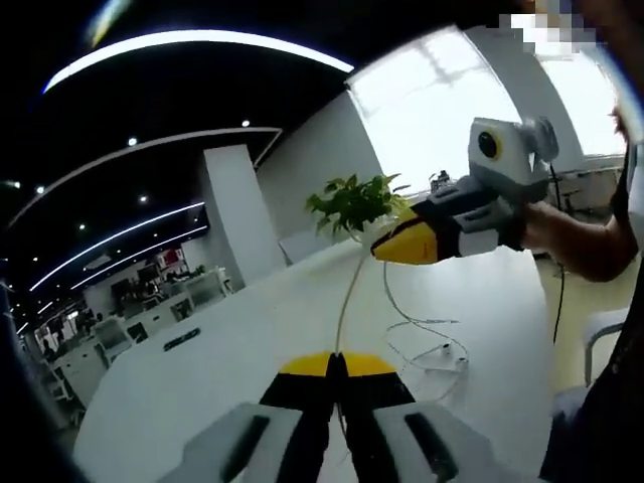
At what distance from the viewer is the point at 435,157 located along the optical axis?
1.878 meters

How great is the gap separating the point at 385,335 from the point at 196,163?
12.011 ft

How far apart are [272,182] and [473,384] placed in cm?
399.9

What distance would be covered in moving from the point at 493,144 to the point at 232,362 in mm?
474

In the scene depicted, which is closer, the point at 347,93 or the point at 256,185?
the point at 347,93

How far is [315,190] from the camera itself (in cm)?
307.9

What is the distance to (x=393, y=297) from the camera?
15.42 inches

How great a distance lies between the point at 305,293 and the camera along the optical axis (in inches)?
24.48

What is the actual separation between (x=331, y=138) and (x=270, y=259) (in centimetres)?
193.1

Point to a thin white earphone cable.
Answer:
[347,302]

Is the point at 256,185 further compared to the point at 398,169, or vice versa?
the point at 256,185

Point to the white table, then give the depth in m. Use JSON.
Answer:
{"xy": [231, 352], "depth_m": 0.371}

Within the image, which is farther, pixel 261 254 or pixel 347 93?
pixel 261 254

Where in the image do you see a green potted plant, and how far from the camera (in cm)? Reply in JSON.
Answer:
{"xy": [354, 200], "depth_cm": 84.6}

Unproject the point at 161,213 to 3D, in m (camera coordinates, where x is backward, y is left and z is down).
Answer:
(-3.647, 3.904, -0.934)

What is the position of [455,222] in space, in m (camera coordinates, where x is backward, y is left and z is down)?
(-0.136, -0.090, -0.023)

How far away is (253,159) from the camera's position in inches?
136.78

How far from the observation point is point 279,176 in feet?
11.447

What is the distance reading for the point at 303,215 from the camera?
3.415 meters

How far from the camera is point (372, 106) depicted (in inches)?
81.51

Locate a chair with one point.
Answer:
(604, 332)
